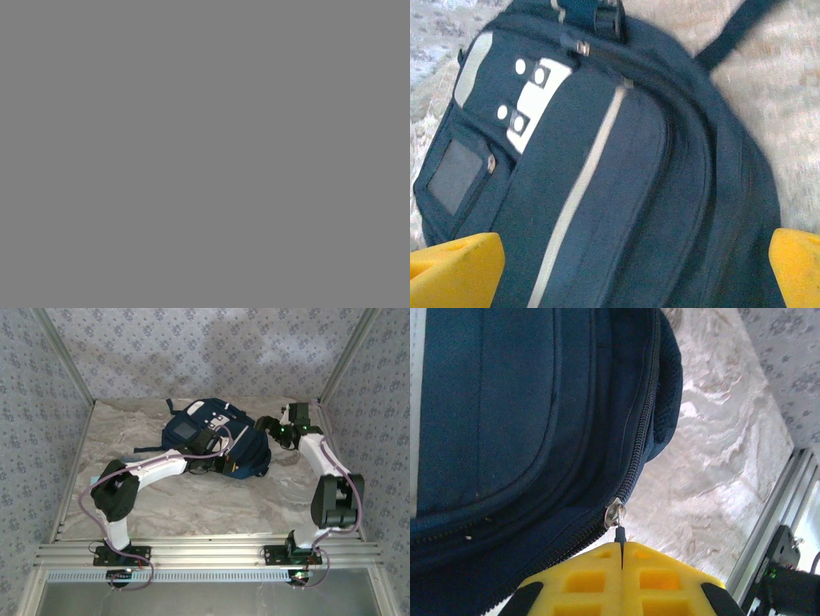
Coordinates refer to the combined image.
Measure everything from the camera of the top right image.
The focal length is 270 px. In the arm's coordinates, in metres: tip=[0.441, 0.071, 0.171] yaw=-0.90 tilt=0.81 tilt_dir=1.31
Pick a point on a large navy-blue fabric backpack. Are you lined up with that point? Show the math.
Large navy-blue fabric backpack: pixel (618, 182)
Where the gripper would land if lowered straight down: (720, 216)
Error right in the picture ≈ -0.065 m
Error up in the picture ≈ 0.025 m
Picture right, in the arm's axes = (cos(yaw), sin(yaw)) = (cos(-0.90), sin(-0.90)) = (0.622, -0.783)
Picture up, in the arm's axes = (-sin(yaw), cos(yaw)) = (0.783, 0.622)
Move = error right * picture right + error up * picture up = -0.065 * (0.622, -0.783) + 0.025 * (0.783, 0.622) = (-0.021, 0.066) m
Target = tip + move = (0.441, 0.071) + (-0.021, 0.066) = (0.420, 0.137) m
Length of the move = sqrt((-0.021)^2 + 0.066^2) = 0.069 m
Lined up (within 0.02 m)? 0.069 >= 0.02, so no
